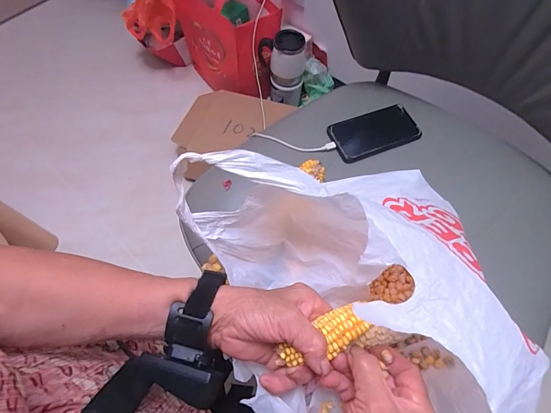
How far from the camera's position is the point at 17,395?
0.590ft

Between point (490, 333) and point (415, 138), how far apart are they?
1.196 feet

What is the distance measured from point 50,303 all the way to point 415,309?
0.858 ft

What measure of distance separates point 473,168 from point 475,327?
1.162 feet

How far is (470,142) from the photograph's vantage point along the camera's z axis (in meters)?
0.52

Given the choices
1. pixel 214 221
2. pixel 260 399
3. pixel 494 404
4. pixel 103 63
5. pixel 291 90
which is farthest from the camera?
pixel 103 63

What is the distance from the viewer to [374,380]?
0.815 ft

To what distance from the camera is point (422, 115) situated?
540 millimetres

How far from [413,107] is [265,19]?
1.876 ft

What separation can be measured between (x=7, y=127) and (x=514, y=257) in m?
1.50

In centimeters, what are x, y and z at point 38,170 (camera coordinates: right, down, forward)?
(-73.7, -11.3, 104.8)

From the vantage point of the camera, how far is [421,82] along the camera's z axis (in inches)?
21.68

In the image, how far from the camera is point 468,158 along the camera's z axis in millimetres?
505

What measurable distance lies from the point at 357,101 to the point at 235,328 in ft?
1.36

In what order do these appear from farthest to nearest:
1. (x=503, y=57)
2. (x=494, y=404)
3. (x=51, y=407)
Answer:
(x=503, y=57), (x=51, y=407), (x=494, y=404)

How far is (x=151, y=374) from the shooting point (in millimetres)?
284

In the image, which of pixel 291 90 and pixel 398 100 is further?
pixel 291 90

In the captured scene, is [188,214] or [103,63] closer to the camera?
[188,214]

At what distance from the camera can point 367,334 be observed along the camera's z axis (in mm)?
292

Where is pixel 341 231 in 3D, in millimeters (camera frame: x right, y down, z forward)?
(72, 27, 366)

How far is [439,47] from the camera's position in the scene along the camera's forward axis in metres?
0.50

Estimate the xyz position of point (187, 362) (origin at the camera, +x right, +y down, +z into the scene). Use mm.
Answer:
(-74, 132, 284)

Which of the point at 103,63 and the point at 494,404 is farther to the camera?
the point at 103,63
